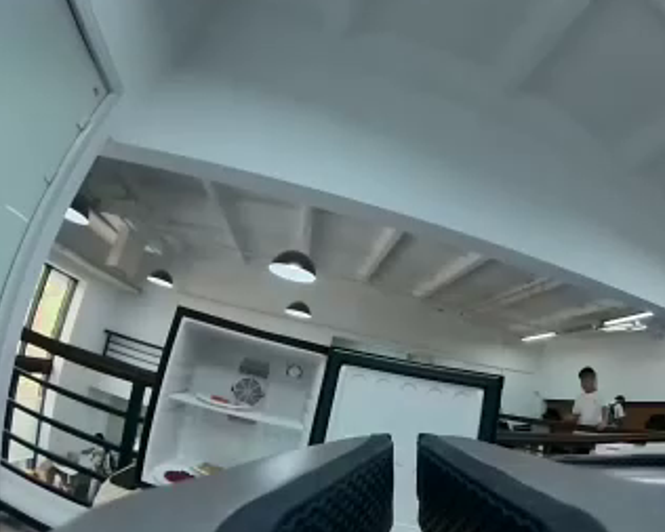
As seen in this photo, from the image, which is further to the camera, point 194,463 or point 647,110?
point 647,110

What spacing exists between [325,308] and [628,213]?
4468 mm

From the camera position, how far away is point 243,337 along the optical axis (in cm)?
79.8

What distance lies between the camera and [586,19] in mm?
1493

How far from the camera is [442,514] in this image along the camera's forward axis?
0.083 metres

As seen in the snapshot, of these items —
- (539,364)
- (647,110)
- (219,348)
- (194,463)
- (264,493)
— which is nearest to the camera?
(264,493)

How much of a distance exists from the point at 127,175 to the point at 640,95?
6.148 m

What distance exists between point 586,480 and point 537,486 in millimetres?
14

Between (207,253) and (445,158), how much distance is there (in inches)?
193.01

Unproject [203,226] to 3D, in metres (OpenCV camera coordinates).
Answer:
(-2.144, -0.657, 5.230)

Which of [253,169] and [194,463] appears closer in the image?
[194,463]

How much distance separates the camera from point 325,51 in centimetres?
229.7

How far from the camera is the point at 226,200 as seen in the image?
15.096 feet

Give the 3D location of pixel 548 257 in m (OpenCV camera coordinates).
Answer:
(1.491, -0.068, 1.891)

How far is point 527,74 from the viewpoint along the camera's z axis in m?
2.103

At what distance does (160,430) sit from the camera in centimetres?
72.8

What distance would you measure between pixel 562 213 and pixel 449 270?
2.525 m

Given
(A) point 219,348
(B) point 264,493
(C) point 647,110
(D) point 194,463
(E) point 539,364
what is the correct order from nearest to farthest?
(B) point 264,493 → (D) point 194,463 → (A) point 219,348 → (C) point 647,110 → (E) point 539,364

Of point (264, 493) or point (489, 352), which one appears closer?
point (264, 493)

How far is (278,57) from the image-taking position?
222.8 centimetres

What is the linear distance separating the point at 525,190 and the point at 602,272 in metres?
0.919

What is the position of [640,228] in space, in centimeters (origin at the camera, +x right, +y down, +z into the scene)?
(289.6, -39.8, 215.2)

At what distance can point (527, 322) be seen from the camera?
4828 millimetres
